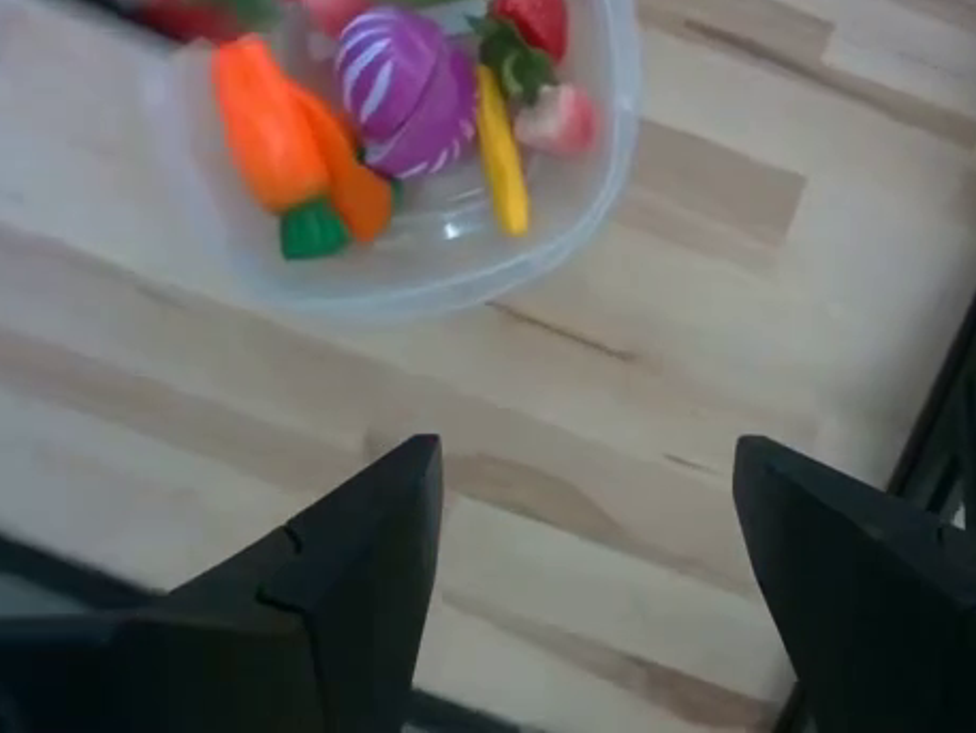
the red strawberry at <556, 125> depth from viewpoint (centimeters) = 25.5
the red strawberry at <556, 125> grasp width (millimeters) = 31
